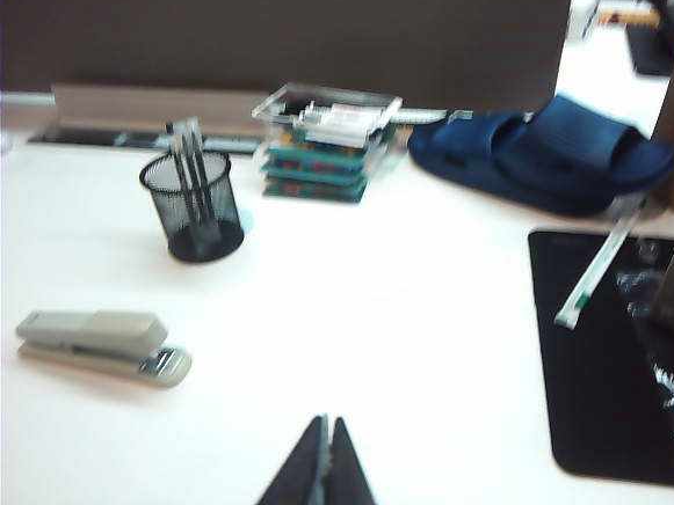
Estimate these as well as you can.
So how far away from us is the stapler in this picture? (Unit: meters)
0.466 m

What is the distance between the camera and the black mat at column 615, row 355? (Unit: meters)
0.451 m

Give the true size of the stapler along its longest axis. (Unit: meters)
0.153 m

